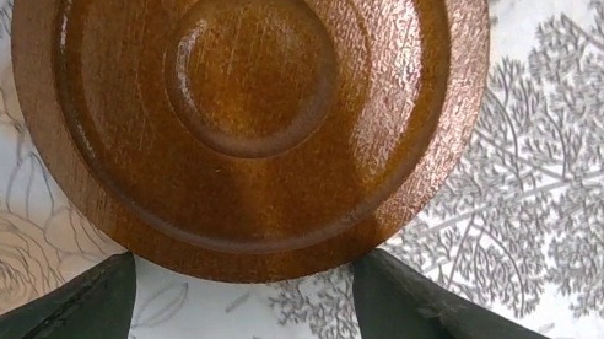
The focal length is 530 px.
### What left-right shift would put the TCP in line with the coaster @ [251, 79]?
right: 0.2 cm

### What depth would a depth sensor at the camera report for the coaster @ [251, 79]?
12.2 cm

